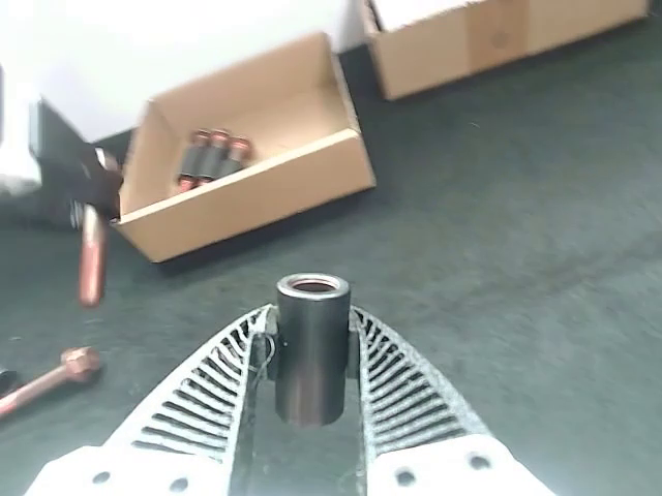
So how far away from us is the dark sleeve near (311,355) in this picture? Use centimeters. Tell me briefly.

About 11.9 centimeters from the camera.

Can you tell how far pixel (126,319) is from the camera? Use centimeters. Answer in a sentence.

It's roughly 29.8 centimeters from the lens.

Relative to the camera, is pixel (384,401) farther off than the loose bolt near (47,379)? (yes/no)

no

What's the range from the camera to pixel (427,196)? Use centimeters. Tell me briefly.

27.9 centimeters.

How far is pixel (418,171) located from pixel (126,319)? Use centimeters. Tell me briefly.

Around 20.7 centimeters, point to point.

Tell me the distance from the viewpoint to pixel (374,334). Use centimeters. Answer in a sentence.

Pixel (374,334) sits about 11.8 centimeters away.

